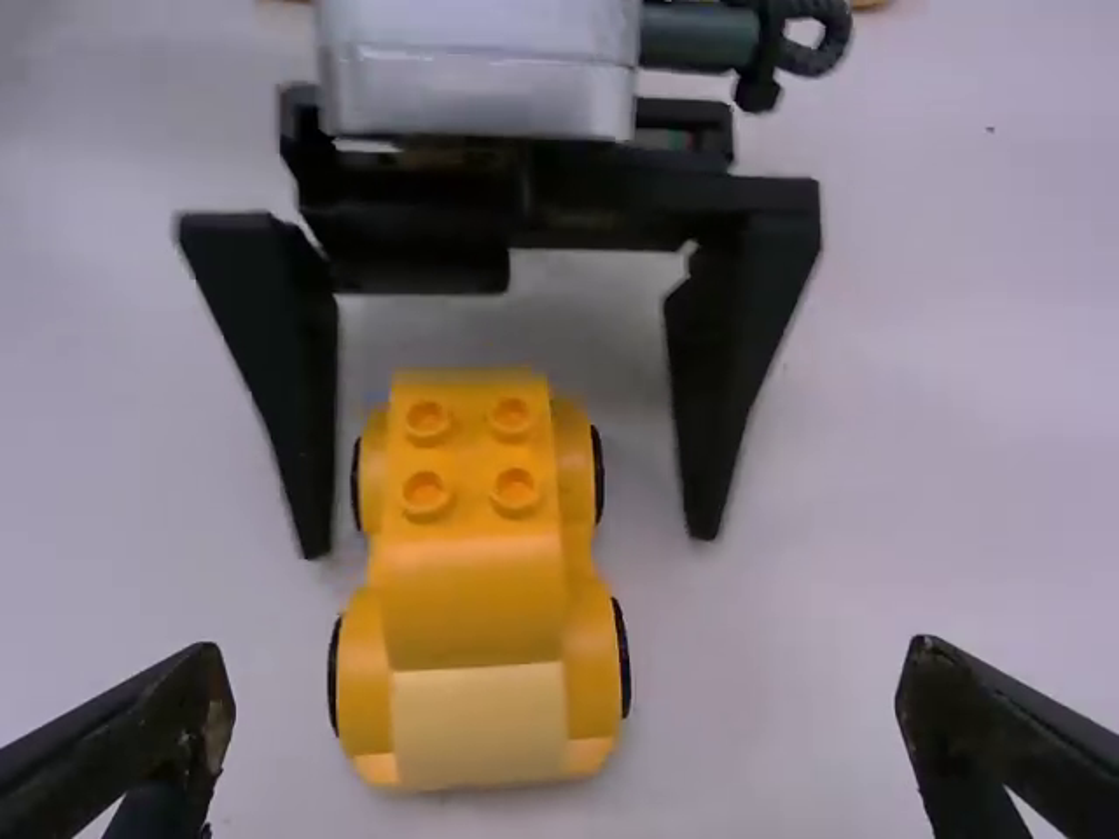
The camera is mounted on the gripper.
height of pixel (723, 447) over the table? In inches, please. ~1.3 inches
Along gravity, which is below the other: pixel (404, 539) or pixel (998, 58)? Pixel (998, 58)
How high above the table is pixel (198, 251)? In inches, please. ~2.9 inches
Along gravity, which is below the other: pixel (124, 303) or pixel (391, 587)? Pixel (124, 303)
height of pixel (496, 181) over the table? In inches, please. ~3.0 inches
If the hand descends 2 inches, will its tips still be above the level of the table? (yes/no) Yes
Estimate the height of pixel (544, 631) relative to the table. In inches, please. ~1.8 inches
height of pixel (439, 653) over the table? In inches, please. ~1.7 inches
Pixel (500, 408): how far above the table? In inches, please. ~2.4 inches
